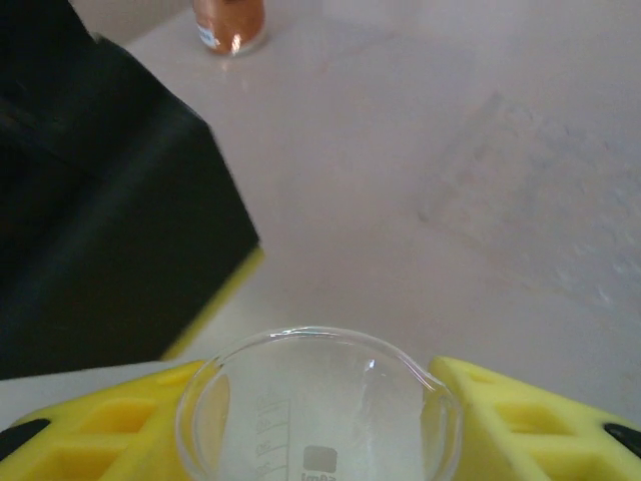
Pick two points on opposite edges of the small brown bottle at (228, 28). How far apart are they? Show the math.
Actual size: about 5.5 cm
Endpoints: (198, 28), (265, 28)
Size in pixels = 265 - 198 = 67 px
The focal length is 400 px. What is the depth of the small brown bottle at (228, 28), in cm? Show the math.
Distance = focal length * actual size / size in pixels = 400 * 5.5 / 67 = 32.8 cm
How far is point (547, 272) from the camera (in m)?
0.19
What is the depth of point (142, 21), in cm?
38.7
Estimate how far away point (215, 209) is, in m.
0.08
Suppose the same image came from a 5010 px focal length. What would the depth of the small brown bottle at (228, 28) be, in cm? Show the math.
Distance = focal length * actual size / size in pixels = 5010 * 5.5 / 67 = 411.3 cm
